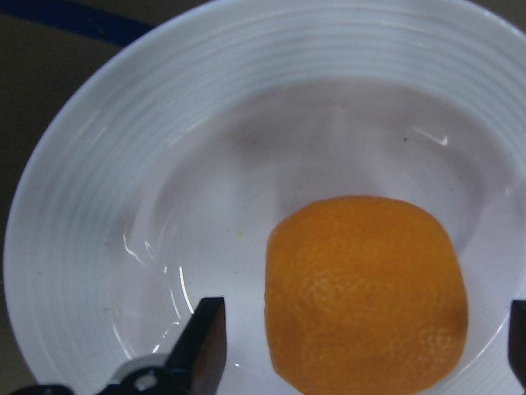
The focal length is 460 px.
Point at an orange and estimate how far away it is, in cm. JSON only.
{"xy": [365, 295], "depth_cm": 13.9}
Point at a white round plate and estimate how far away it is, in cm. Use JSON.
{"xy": [285, 95], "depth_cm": 14.8}
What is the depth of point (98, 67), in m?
0.159
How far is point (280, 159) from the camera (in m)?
0.170
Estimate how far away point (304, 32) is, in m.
0.136
